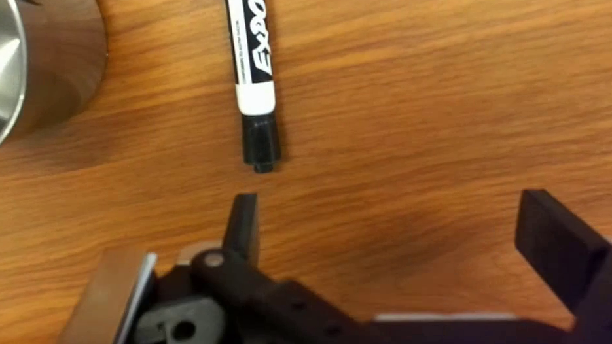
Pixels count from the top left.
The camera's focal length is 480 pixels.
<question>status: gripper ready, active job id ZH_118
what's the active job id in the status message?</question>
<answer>it's ZH_118</answer>
<question>Is it the case that the pot at <63, 42> is closer to the camera than point <162, 260>? Return a boolean.</question>
<answer>True</answer>
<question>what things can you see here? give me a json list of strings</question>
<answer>["expo marker", "shiny metal container", "wood grain surface", "black gripper"]</answer>
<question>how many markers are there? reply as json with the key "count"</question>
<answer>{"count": 1}</answer>
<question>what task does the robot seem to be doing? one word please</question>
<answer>grasping</answer>
